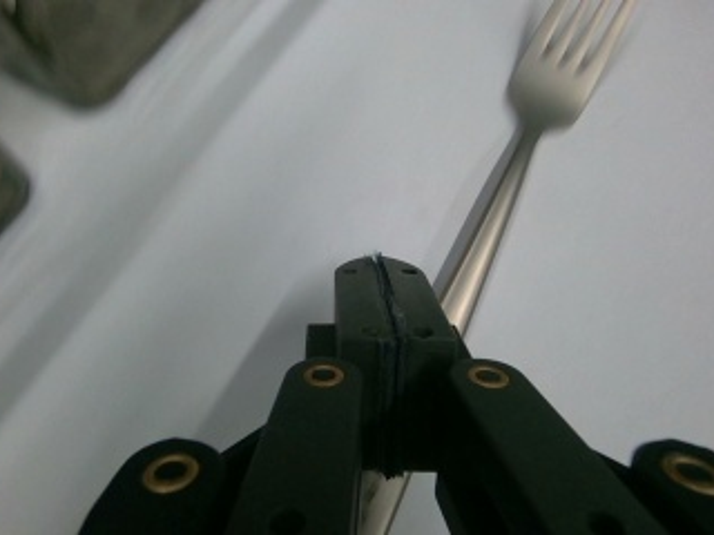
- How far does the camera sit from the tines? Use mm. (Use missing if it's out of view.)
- Estimated at 158 millimetres.
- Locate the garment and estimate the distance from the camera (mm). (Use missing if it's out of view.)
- missing
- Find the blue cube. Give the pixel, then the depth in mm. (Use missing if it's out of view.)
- missing
